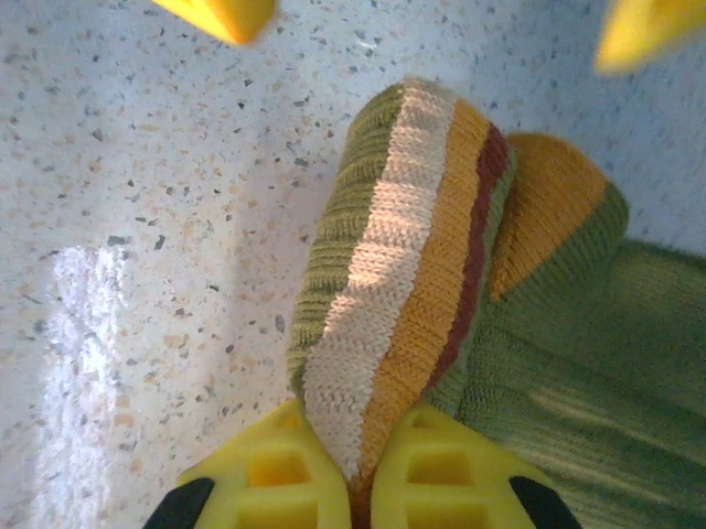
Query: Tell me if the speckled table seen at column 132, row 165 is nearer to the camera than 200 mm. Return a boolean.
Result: True
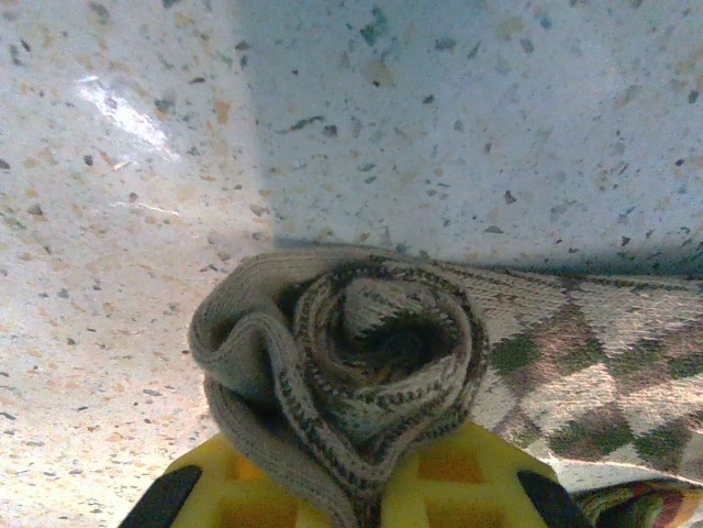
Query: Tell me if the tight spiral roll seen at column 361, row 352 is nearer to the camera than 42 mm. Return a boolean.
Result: False
